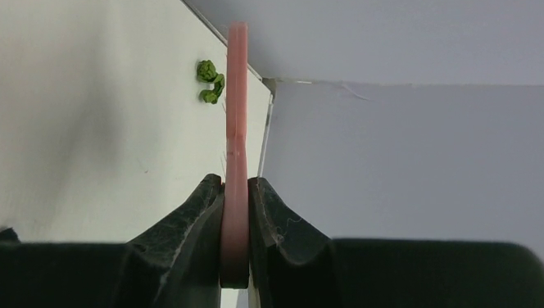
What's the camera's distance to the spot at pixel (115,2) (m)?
0.294m
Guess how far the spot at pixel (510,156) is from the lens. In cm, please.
55.8cm
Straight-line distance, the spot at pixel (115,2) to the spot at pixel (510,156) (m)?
0.572m
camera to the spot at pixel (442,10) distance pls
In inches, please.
16.2in
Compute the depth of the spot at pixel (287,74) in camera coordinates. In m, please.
0.675m
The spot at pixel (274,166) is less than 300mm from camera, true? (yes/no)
no
